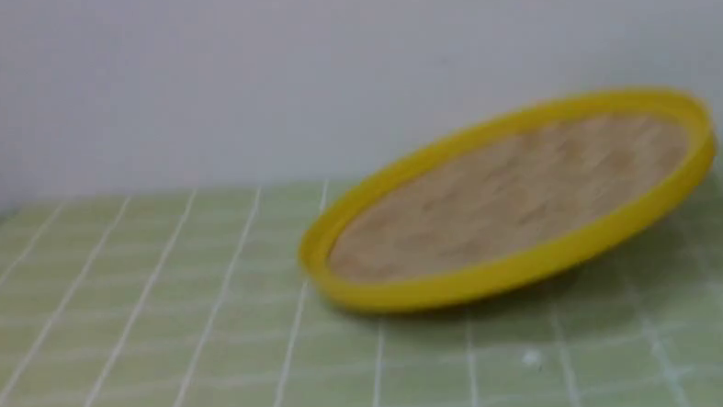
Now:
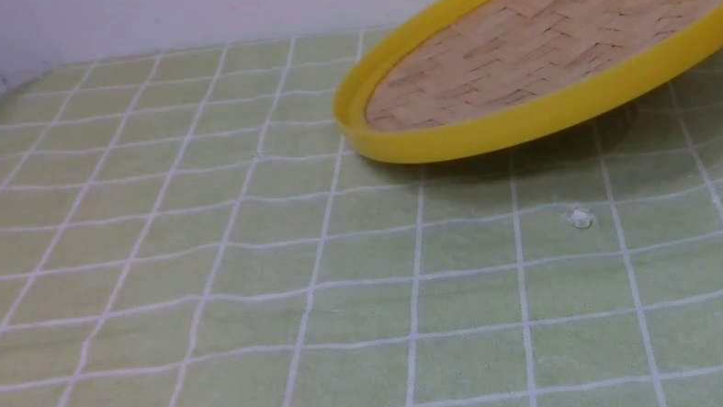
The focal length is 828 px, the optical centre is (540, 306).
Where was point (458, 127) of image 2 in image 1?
[422, 275]
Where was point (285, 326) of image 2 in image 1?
out of view
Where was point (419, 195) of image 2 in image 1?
[379, 336]
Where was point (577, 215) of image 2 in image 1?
[529, 358]
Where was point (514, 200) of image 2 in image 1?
[469, 342]
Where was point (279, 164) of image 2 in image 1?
[244, 304]
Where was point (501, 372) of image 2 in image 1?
out of view
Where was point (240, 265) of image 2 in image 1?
[202, 400]
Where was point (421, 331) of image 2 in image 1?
out of view
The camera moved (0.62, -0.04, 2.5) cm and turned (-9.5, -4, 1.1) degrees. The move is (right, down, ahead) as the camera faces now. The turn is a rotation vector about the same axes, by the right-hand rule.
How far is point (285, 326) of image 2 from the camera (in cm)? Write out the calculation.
Match in image 1: out of view, so can't triangulate
Estimated depth ≈ 35.7 cm
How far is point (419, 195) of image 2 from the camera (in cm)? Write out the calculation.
Match in image 1: (379, 336)
Lens distortion: small
Corrected for the turn = (379, 336) rotated by (9.5, 4, -1.1) degrees = (437, 201)
Shift in x = 437 − 419 = 18 px
Pixels from centre = 437 − 540 = -103 px
Depth = (focal length × move right − pixels from centre × move ahead) / shift = (828 × 0.62 − (-103) × 2.5) / 18 = (513.36 − (-257.5)) / 18 = 770.86 / 18 = 42.8 cm
